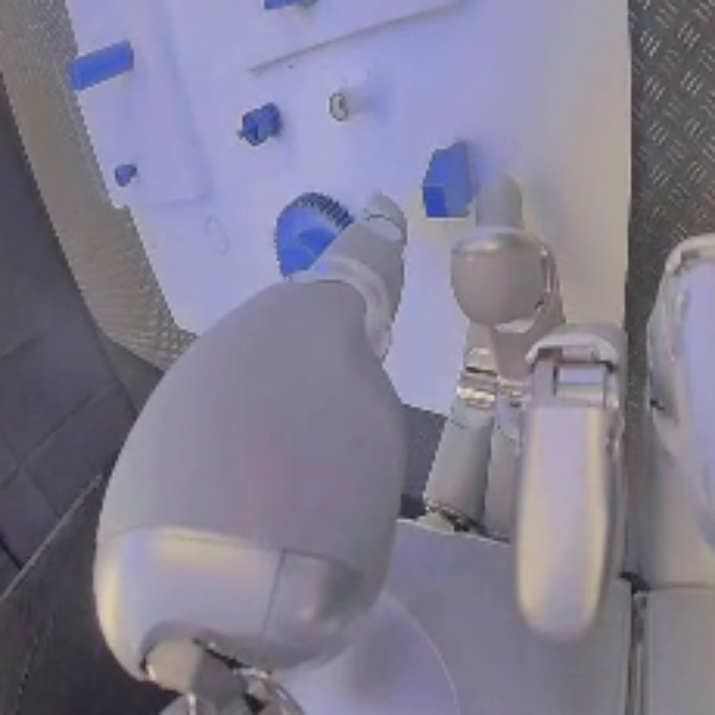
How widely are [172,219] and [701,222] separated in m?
0.321

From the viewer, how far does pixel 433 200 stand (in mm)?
140

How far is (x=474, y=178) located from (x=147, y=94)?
0.687ft

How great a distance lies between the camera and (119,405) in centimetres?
106.6

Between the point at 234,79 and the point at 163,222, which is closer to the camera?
the point at 234,79

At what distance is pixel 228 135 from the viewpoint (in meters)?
0.215

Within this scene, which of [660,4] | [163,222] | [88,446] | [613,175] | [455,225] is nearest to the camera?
[660,4]

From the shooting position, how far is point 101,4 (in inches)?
8.78

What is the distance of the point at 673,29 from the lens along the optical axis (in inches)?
3.36

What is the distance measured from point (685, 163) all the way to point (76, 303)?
4.170 feet

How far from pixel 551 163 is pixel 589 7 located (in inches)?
1.77

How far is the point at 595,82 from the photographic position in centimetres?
10.6

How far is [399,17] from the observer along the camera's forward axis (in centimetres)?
12.3

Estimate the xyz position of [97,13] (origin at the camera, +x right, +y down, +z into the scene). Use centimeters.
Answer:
(-19.1, -18.4, 23.0)

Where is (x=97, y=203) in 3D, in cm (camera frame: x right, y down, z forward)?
(-27.6, -12.0, 39.2)

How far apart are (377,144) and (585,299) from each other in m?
0.099

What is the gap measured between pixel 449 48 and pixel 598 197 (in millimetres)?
67

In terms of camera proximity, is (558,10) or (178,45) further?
(178,45)

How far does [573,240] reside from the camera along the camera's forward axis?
139 millimetres

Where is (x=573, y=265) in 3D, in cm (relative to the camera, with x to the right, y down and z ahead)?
(8.1, -2.6, 14.4)

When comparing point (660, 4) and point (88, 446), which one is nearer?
point (660, 4)

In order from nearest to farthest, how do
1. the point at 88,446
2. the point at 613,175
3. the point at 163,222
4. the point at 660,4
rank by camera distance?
the point at 660,4 → the point at 613,175 → the point at 163,222 → the point at 88,446

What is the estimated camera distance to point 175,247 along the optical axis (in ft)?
1.040
